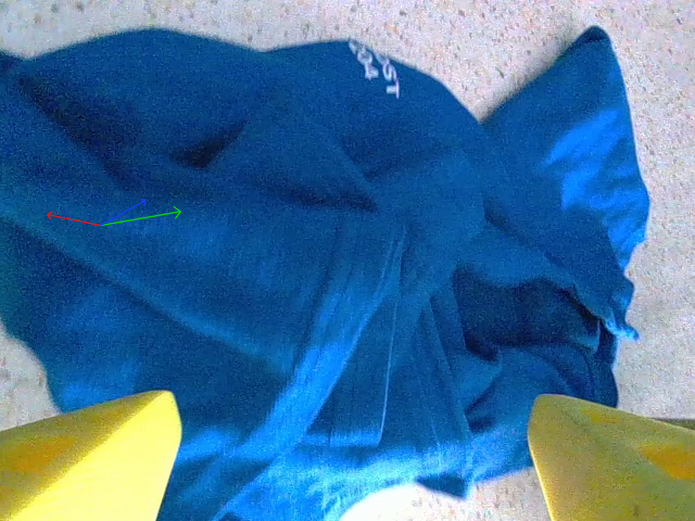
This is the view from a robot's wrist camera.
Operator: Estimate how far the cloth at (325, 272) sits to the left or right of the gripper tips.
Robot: 8 mm to the left.
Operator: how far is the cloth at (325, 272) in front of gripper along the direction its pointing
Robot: 37 mm.
